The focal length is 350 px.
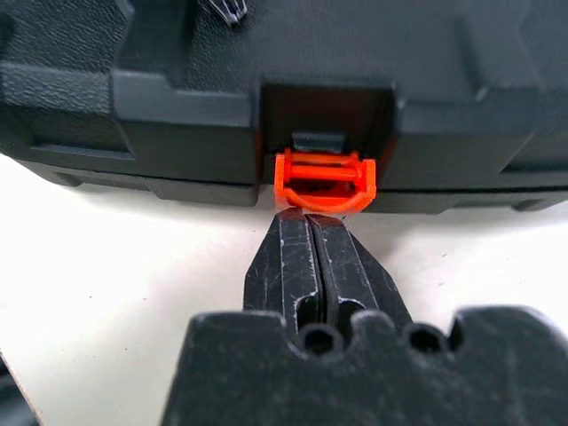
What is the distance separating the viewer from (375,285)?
0.066m

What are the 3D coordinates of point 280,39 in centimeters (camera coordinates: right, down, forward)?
(0.0, -4.7, 9.6)

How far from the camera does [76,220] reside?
0.429ft

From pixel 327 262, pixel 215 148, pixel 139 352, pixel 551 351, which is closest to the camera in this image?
pixel 551 351

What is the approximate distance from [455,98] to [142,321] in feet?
0.376

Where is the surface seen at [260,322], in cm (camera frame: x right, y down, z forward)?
(-0.3, 1.7, 5.3)

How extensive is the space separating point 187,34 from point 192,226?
0.065 m

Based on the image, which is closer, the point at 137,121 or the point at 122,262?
the point at 137,121

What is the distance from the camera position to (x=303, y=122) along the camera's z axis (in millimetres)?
97

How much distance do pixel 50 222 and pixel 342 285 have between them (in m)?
0.117

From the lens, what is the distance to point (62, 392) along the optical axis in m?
0.110

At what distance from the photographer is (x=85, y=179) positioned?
12.7 centimetres

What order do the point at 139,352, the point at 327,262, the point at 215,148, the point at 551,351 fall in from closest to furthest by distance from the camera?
the point at 551,351
the point at 327,262
the point at 215,148
the point at 139,352

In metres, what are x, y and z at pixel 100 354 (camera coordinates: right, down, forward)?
(-0.059, 0.047, 0.114)

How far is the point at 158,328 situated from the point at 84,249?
0.132 feet

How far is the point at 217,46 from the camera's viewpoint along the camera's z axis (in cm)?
9.4

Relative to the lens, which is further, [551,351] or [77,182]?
[77,182]

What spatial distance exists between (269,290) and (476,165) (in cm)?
6.9

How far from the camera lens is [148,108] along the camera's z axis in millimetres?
84

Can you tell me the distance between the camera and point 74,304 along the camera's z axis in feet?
0.391

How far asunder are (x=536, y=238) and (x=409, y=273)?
0.175 ft

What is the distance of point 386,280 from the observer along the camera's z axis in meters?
0.068
